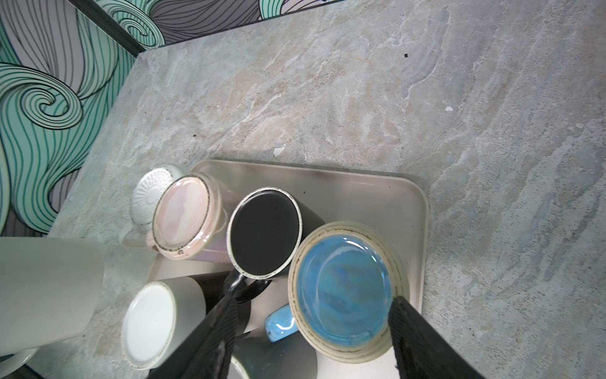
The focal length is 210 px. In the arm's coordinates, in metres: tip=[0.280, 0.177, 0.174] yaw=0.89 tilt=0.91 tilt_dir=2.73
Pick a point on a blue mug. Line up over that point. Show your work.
Blue mug: at (346, 274)
Spot straight below the gripper: (335, 300)
Error right in the image ≈ 0.007 m
Error up in the image ≈ 0.016 m
Image right, in the arm's axes = (cos(yaw), sin(yaw)) = (cos(0.89), sin(0.89)) = (0.629, 0.777)
Image up, in the arm's axes = (-sin(yaw), cos(yaw)) = (-0.777, 0.629)
Move = error right * image right + error up * image up = 0.007 * (0.629, 0.777) + 0.016 * (-0.777, 0.629) = (-0.008, 0.016) m
New position = tip + move = (0.280, 0.177) + (-0.008, 0.016) = (0.272, 0.193) m
Distance to move = sqrt((-0.008)^2 + 0.016^2) = 0.018 m
Lined up to begin with (within 0.02 m)? 0.018 < 0.02, so yes
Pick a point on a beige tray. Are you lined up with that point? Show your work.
Beige tray: at (382, 201)
Spot straight below the gripper: (335, 300)
Error right in the image ≈ 0.038 m
Error up in the image ≈ 0.099 m
Image right, in the arm's axes = (cos(yaw), sin(yaw)) = (cos(0.89), sin(0.89)) = (0.629, 0.777)
Image up, in the arm's axes = (-sin(yaw), cos(yaw)) = (-0.777, 0.629)
Move = error right * image right + error up * image up = 0.038 * (0.629, 0.777) + 0.099 * (-0.777, 0.629) = (-0.053, 0.092) m
New position = tip + move = (0.280, 0.177) + (-0.053, 0.092) = (0.227, 0.269) m
Distance to move = sqrt((-0.053)^2 + 0.092^2) = 0.106 m
Lined up (within 0.02 m)? 0.106 >= 0.02, so no
